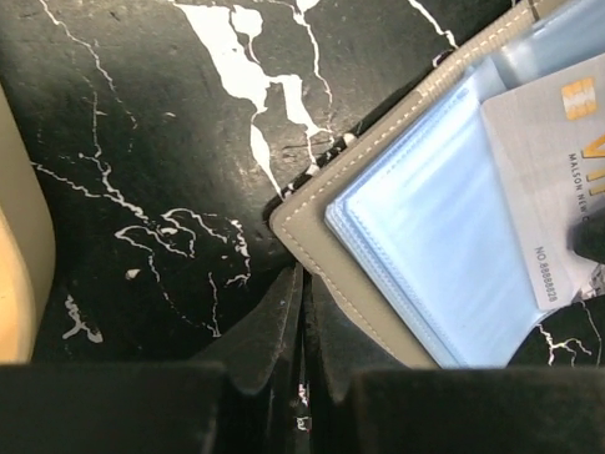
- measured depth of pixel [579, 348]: 8.0 in
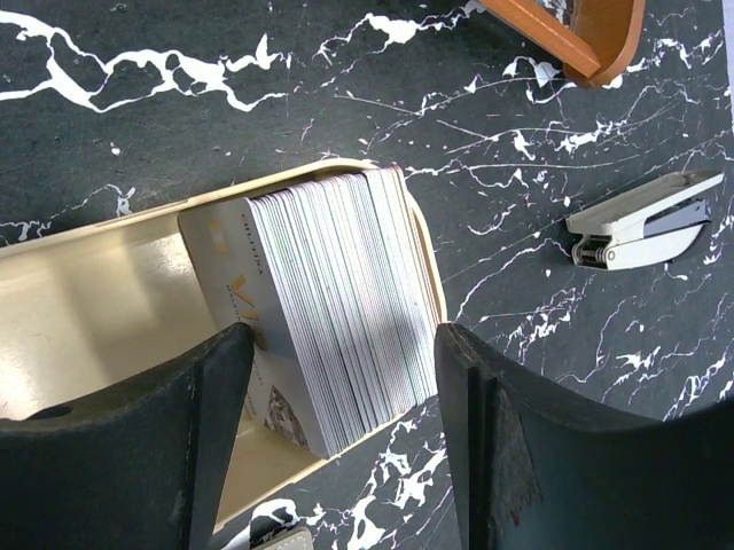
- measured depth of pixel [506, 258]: 10.4 in
